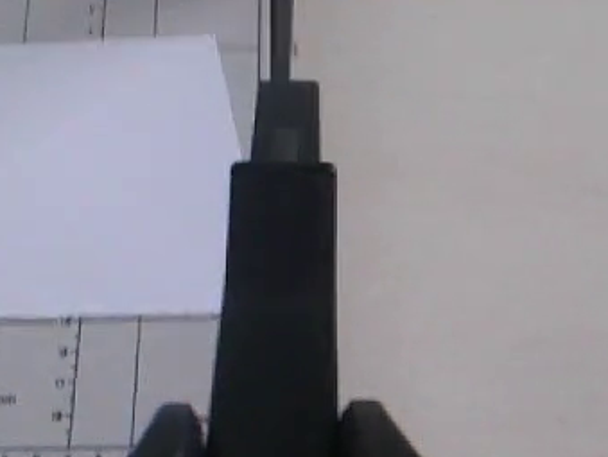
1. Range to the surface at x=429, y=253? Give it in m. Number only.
0.330
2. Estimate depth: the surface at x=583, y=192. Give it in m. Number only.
0.335
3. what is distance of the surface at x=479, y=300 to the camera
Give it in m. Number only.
0.323
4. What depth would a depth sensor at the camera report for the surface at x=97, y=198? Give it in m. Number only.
0.304
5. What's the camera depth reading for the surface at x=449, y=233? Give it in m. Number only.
0.332
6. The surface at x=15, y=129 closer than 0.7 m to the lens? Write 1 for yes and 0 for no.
1
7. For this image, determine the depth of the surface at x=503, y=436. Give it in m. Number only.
0.306
